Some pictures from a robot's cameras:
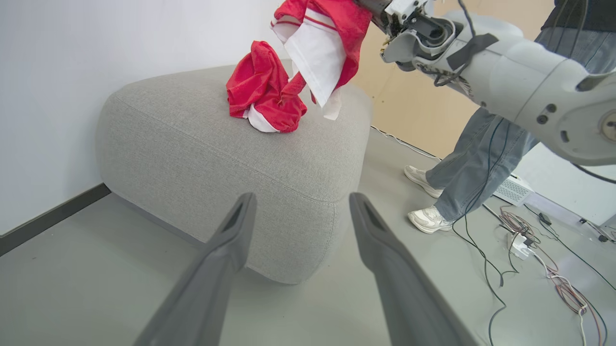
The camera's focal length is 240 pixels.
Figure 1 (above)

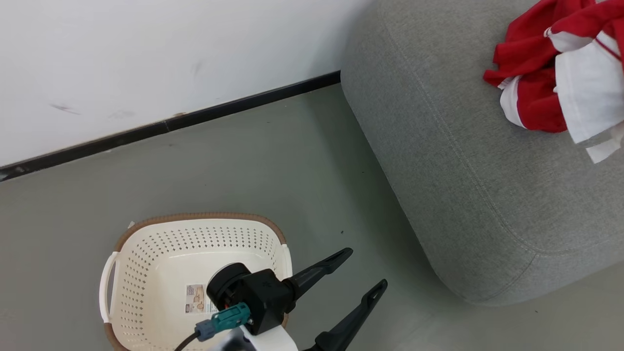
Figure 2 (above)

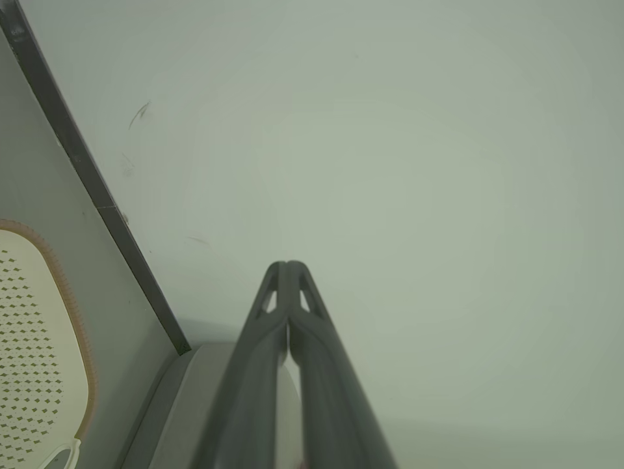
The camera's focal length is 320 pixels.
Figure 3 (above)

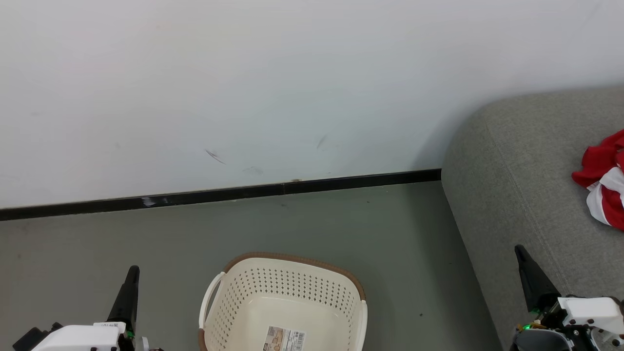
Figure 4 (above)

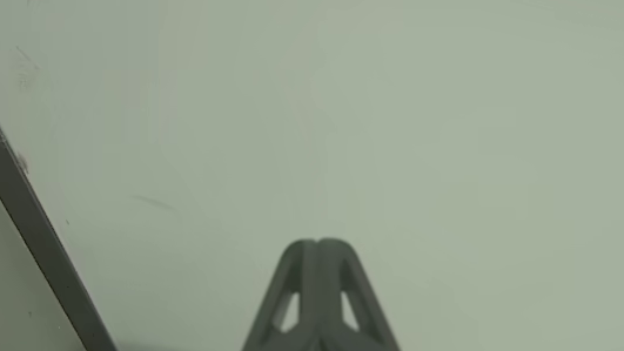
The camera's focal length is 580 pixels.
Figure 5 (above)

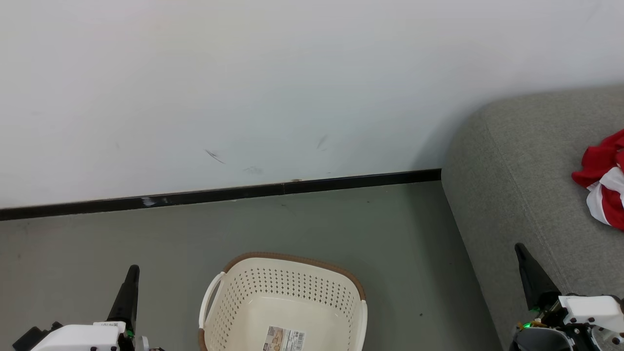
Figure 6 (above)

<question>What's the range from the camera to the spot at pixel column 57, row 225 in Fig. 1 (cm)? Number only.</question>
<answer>50.1</answer>
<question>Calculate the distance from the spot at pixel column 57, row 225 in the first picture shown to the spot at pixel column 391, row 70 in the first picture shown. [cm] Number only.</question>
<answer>175.7</answer>
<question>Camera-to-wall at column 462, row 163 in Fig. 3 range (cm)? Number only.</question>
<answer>49.1</answer>
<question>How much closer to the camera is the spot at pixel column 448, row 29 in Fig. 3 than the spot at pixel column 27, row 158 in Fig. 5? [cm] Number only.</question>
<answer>25.3</answer>
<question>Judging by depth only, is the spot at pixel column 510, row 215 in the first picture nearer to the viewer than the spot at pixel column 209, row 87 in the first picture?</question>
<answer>no</answer>
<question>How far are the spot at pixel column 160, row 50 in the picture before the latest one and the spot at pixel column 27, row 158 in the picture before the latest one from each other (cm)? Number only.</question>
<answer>22.1</answer>
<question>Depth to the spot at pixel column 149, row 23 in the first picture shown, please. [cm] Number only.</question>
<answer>49.2</answer>
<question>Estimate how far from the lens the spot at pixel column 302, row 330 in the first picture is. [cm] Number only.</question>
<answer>51.7</answer>
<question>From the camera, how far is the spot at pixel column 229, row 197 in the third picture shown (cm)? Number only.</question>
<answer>57.2</answer>
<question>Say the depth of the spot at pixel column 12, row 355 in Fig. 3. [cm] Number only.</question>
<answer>37.3</answer>
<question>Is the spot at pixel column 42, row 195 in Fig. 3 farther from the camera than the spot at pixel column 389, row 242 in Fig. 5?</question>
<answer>no</answer>
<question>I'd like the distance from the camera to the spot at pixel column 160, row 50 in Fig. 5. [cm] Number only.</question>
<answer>54.4</answer>
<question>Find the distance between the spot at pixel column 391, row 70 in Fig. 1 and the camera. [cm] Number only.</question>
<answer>159.3</answer>
